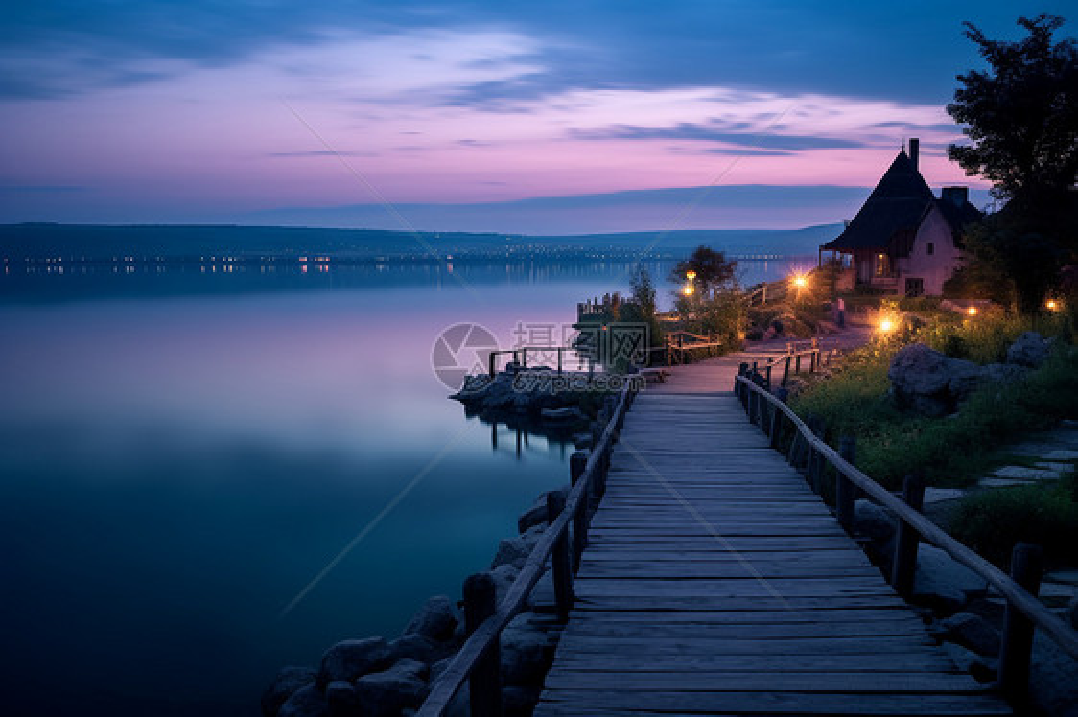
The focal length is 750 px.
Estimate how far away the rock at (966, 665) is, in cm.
514.8
